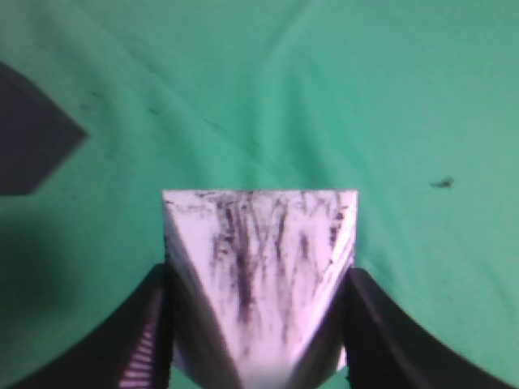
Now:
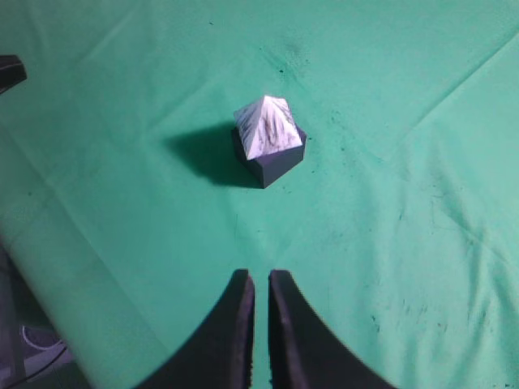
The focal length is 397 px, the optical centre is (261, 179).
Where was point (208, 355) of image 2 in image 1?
on the gripper
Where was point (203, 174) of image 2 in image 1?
out of view
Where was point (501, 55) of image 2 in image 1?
out of view
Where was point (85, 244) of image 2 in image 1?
out of view
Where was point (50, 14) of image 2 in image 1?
out of view
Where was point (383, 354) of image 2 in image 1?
out of view
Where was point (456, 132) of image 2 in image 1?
[336, 87]
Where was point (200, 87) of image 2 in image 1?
out of view
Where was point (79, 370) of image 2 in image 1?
out of view
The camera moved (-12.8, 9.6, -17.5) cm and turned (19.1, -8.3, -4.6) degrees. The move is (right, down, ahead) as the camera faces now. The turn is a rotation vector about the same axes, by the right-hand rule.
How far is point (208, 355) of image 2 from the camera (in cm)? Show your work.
Same point in image 1: it moves with the camera, so can't triangulate
Depth by eye ≈ 7.3 cm
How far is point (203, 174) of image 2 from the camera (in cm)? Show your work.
Same point in image 1: out of view, so can't triangulate
Depth by eye ≈ 48.6 cm
